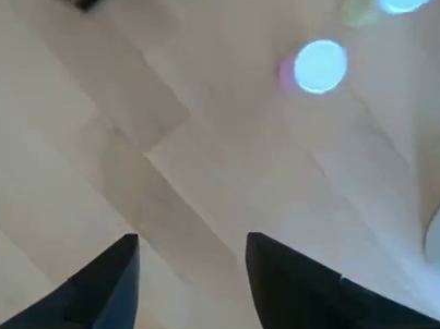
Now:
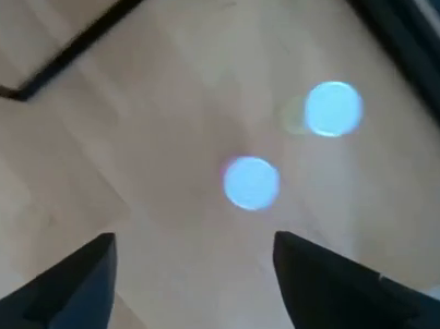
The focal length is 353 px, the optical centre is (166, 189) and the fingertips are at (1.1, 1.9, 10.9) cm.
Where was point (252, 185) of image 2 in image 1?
[319, 68]
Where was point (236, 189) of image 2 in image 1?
[304, 74]
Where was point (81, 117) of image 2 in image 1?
[140, 23]
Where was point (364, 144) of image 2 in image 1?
[433, 21]
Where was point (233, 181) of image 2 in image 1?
[301, 66]
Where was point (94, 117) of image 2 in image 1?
[152, 22]
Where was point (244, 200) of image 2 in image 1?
[311, 85]
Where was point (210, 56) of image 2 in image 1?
out of view
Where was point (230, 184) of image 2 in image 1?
[299, 69]
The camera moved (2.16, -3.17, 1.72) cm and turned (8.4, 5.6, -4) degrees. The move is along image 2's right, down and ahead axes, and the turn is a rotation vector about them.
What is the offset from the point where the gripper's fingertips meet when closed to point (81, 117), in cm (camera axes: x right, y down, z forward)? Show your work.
In image 1: (140, 23)
Lens distortion: small
Without the rotation = (140, 23) rotated by (-8.4, -5.6, 4) degrees = (117, 79)
Disparity in y = 79 - 117 = -38 px
Pixels from centre = 79 - 189 = -110 px
Depth = (focal length * move down - pixels from centre * move ahead) / disparity = (353 * (-3.17) - (-110) * 1.72) / (-38) = (-1119.01 - (-189.2)) / (-38) = -929.81 / (-38) = 24.5 cm
Right of the camera = (x - centre x) * depth / focal length = (81 - 166) * 24.5 / 353 = -5.9 cm
Down from the camera = (y - centre y) * depth / focal length = (117 - 189) * 24.5 / 353 = -5.0 cm
Offset = (right, down, depth) - fingertips = (-5.9, -5.0, 24.5) - (1.1, 1.9, 10.9) = (-7.0, -6.9, 13.6) cm
Between the fingers? no
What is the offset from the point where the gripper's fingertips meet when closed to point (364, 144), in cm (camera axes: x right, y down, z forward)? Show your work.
In image 1: (433, 21)
Lens distortion: small
Without the rotation = (433, 21) rotated by (-8.4, -5.6, 4) degrees = (379, 104)
Disparity in y = 104 - 144 = -40 px
Pixels from centre = 104 - 189 = -85 px
Depth = (focal length * move down - pixels from centre * move ahead) / disparity = (353 * (-3.17) - (-85) * 1.72) / (-40) = (-1119.01 - (-146.2)) / (-40) = -972.81 / (-40) = 24.3 cm
Right of the camera = (x - centre x) * depth / focal length = (364 - 166) * 24.3 / 353 = 13.6 cm
Down from the camera = (y - centre y) * depth / focal length = (144 - 189) * 24.3 / 353 = -3.1 cm
Offset = (right, down, depth) - fingertips = (13.6, -3.1, 24.3) - (1.1, 1.9, 10.9) = (12.5, -5.0, 13.4) cm
Between the fingers? no
